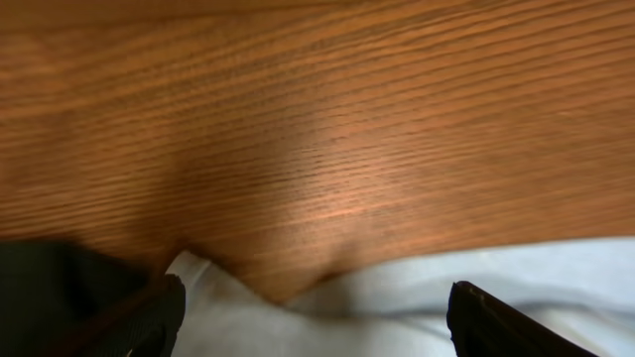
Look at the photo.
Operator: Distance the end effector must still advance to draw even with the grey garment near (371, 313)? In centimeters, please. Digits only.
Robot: 5.1
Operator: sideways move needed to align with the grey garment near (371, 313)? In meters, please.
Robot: right by 0.029
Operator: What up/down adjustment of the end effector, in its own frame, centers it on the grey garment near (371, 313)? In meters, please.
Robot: down by 0.067
